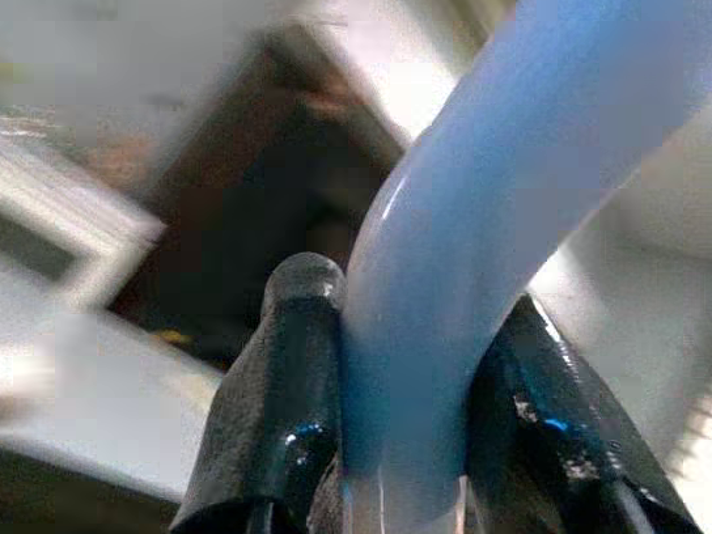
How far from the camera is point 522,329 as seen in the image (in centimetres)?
6.7

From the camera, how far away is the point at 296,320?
72mm

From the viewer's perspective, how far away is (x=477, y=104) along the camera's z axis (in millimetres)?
61

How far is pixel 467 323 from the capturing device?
6.6 cm

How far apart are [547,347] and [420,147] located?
1.14 inches

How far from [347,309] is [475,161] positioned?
2.6 cm

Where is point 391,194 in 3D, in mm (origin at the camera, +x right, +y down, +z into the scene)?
(5, -9, 66)

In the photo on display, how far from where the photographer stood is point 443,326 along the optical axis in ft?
0.216

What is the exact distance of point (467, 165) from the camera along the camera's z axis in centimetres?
6.0

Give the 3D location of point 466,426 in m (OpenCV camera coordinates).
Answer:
(0.015, 0.022, 0.074)

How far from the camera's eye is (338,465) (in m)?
0.062

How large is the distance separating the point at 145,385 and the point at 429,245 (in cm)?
85.1

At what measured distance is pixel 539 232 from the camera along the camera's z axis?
62mm

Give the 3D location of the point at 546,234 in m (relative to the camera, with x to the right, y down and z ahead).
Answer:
(0.022, -0.004, 0.062)

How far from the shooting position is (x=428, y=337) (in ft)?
0.219
